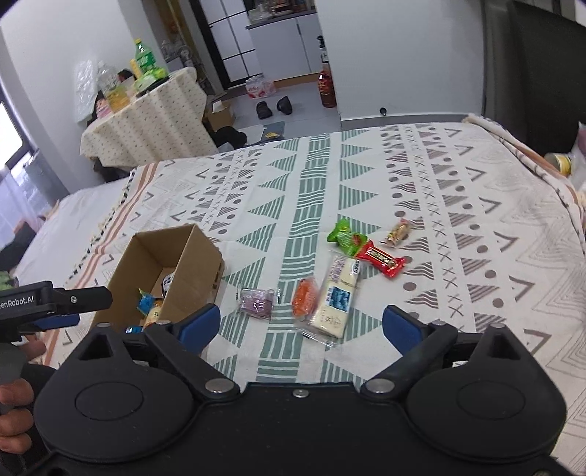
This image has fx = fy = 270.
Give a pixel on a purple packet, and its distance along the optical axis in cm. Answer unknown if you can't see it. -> (256,302), 35.8 centimetres
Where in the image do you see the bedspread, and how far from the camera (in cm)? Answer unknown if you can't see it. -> (458,256), 34.7 centimetres
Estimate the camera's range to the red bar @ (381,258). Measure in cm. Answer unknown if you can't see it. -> 36.7
